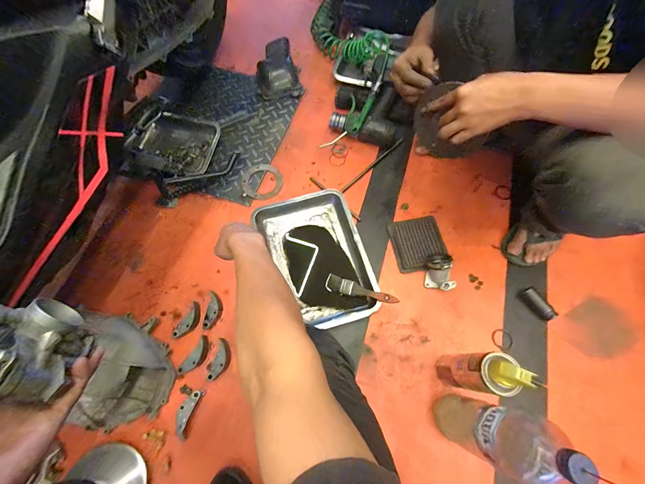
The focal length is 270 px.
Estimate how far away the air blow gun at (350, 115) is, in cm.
82.2
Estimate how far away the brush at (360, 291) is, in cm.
64.0
